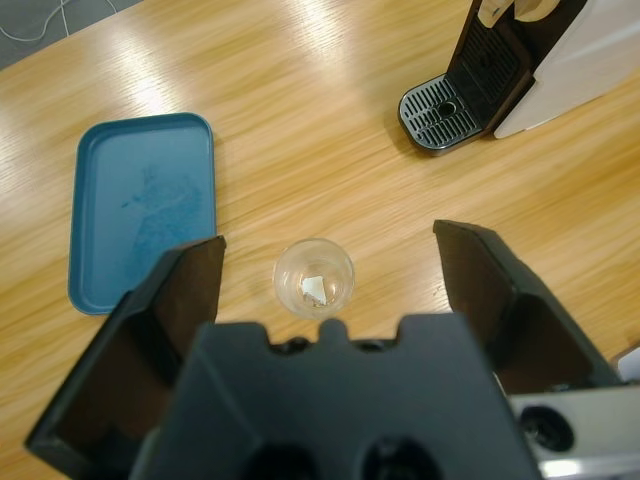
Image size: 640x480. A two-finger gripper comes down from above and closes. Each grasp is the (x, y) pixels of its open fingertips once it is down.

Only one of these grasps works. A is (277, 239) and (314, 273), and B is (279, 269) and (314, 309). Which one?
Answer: A

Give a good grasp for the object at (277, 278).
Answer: [[276, 305], [355, 252]]

